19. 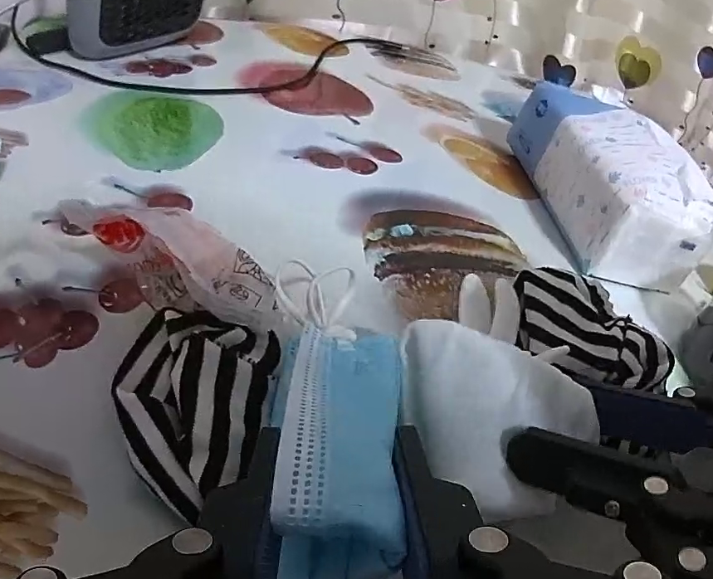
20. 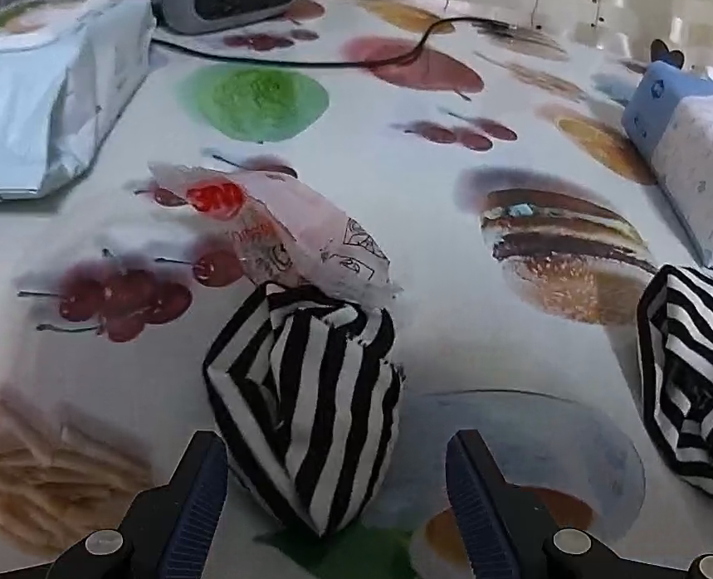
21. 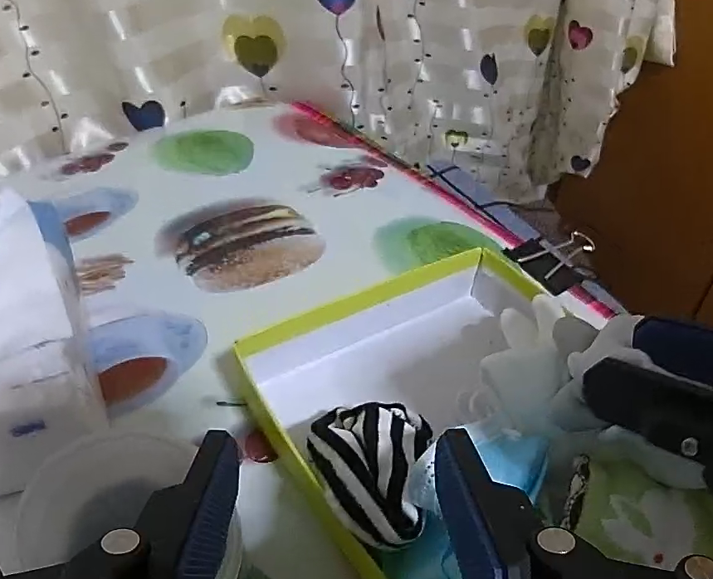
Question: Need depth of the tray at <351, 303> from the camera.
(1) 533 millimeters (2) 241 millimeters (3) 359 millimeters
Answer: (2)

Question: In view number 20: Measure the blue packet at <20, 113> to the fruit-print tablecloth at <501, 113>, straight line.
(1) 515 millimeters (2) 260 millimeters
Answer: (2)

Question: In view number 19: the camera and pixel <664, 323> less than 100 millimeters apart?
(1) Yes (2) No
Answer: (2)

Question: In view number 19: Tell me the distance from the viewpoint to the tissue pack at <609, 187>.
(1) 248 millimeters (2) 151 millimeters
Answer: (1)

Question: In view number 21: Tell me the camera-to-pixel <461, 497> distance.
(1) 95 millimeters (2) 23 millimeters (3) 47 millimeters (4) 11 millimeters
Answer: (1)

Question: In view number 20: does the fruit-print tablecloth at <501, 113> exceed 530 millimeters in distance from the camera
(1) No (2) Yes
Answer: (1)

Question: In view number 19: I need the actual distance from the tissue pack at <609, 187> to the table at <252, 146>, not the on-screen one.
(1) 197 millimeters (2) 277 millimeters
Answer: (1)

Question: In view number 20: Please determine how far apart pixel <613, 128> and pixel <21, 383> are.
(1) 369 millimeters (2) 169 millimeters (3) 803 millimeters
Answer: (1)

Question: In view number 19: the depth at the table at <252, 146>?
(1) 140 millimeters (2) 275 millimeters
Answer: (2)

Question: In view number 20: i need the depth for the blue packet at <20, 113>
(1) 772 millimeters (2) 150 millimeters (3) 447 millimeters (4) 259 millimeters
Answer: (2)

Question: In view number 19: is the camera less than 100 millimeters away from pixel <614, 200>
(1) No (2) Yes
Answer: (1)

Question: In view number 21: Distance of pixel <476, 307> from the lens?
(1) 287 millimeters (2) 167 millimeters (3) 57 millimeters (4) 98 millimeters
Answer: (1)

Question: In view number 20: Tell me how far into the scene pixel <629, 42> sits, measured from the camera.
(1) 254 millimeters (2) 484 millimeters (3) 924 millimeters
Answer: (2)

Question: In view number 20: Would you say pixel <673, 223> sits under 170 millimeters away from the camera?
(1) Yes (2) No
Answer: (2)

